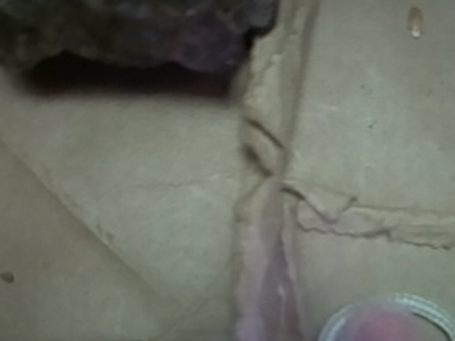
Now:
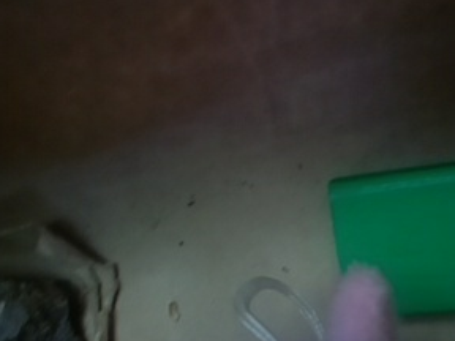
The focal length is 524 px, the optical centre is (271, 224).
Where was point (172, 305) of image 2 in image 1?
[410, 16]
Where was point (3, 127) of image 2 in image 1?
out of view
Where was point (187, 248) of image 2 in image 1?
out of view
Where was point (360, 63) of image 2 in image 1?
out of view
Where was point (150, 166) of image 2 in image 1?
out of view
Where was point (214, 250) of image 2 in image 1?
out of view
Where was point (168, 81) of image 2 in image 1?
out of view
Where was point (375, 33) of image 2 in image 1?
out of view
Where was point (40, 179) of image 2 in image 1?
out of view
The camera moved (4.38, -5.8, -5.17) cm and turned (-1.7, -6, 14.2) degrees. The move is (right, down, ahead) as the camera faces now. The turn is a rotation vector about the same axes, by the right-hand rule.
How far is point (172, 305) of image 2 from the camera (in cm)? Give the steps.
Match in image 1: (410, 16)
Lens distortion: small
Without the rotation = (410, 16) rotated by (1.7, 6, -14.2) degrees = (412, -44)
Disparity in y = -44 - 305 = -349 px
Pixels from centre = -44 - 224 = -268 px
Depth = (focal length * move down - pixels from centre * move ahead) / disparity = (524 * (-5.8) - (-268) * (-5.17)) / (-349) = (-3039.2 - 1385.56) / (-349) = -4424.76 / (-349) = 12.7 cm
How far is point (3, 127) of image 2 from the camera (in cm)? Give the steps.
Match in image 1: out of view, so can't triangulate
Depth ~ 12.2 cm
